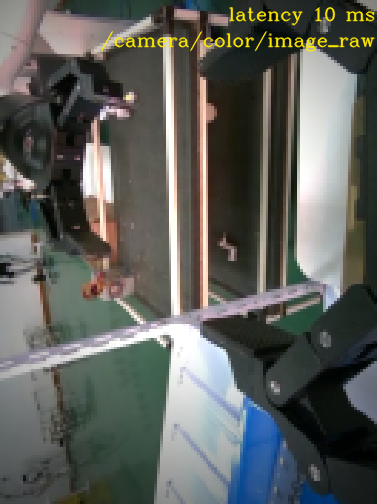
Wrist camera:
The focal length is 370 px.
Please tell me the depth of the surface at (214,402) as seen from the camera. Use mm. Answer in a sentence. The depth at the surface at (214,402) is 614mm.
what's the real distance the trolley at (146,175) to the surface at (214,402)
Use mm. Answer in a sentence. The distance separating the trolley at (146,175) and the surface at (214,402) is roughly 917mm.
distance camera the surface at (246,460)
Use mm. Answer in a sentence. In this image, the depth of the surface at (246,460) is roughly 460mm.
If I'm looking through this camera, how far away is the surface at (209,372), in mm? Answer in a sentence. The surface at (209,372) has a depth from the camera of 627mm.
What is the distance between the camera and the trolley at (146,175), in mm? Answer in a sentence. The estimated depth of the trolley at (146,175) from the camera is 1340mm.
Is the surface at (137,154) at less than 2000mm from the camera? yep
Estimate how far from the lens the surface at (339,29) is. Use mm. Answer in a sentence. The surface at (339,29) has a depth from the camera of 76mm.
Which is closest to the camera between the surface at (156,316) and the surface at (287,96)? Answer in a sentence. Weighing the surface at (156,316) against the surface at (287,96) for camera distance, the nearer is the surface at (287,96).
